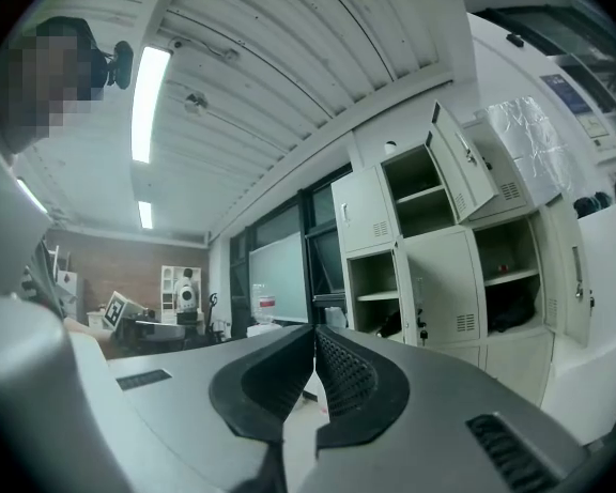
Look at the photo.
Question: More than 36 centimetres between the camera and the spot at 353,263?
Answer: yes

Question: Depth check: which is nearer the camera, the lockers located at 439,258 or the spot at 335,217?
Answer: the lockers located at 439,258

Question: Taking 100 centimetres as the threshold, is the spot at 217,178 beyond it from the camera?
Answer: yes

Question: closer to camera: the spot at 245,105 or the spot at 270,224?
Answer: the spot at 245,105

